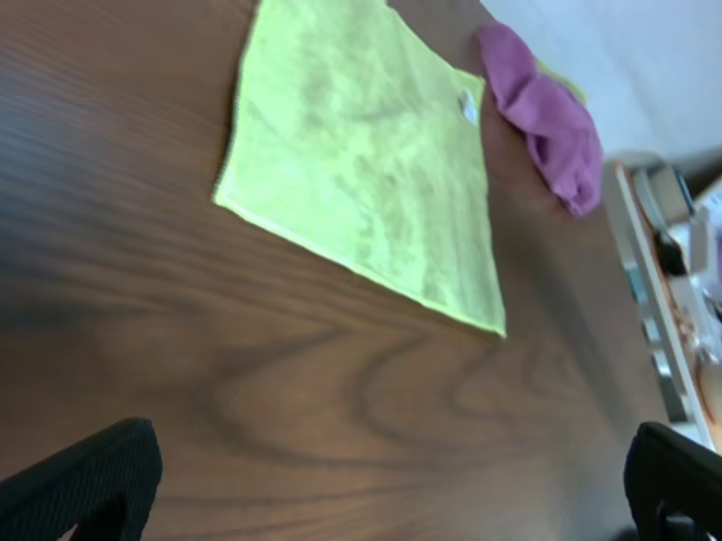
- Compare the depth of the point at <59, 36> and the point at <671, 432>; which is closer to the camera?
A. the point at <671, 432>
B. the point at <59, 36>
- A. the point at <671, 432>
- In this picture, how far from the camera is the point at <196, 271>?
A. 22.6 cm
B. 99.8 cm
C. 47.5 cm
D. 209.6 cm
- A. 22.6 cm
- Identify whichever of the point at <100, 511> and the point at <393, 262> lies farther from the camera.
A. the point at <100, 511>
B. the point at <393, 262>
- B. the point at <393, 262>
